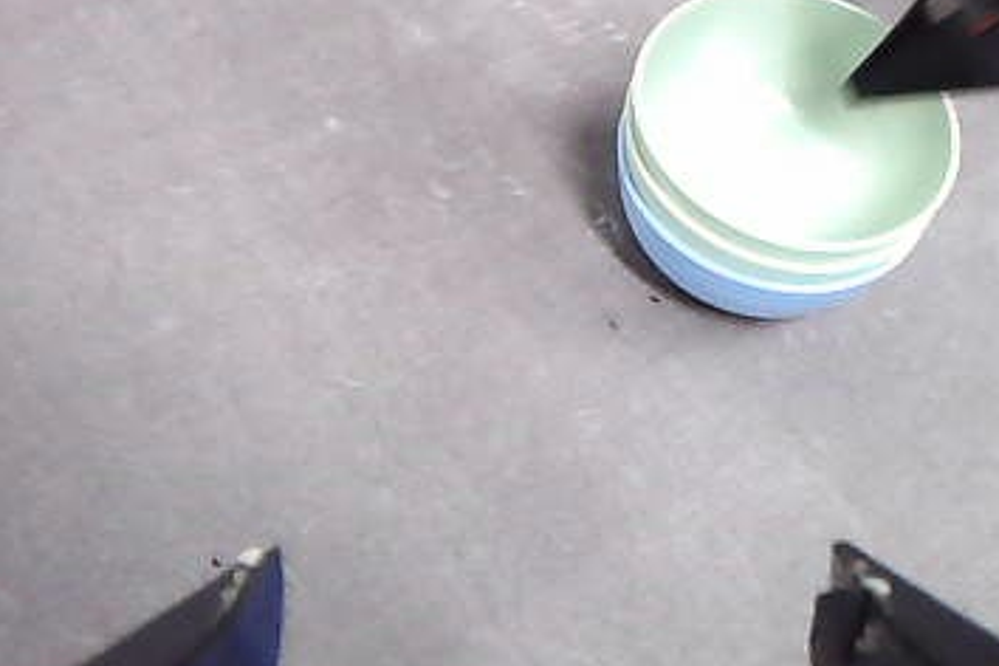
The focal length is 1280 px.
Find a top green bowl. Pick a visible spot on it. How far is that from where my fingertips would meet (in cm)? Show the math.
Where the fingertips would meet: pixel (553, 590), depth ≈ 13.3 cm
Top green bowl: pixel (749, 131), depth ≈ 59.0 cm
Forward = object depth − fingertip depth = 59.0 − 13.3 = 45.7 cm
Right of the fingertips ≈ 9.0 cm
Down from the fingertips ≈ -11.9 cm
Straight-line distance = √(forward² + right² + down²) = √(45.7² + 9.0² + (-11.9)²) = 48.1 cm
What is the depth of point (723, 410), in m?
0.55
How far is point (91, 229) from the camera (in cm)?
54.9
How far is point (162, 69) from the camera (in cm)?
61.0
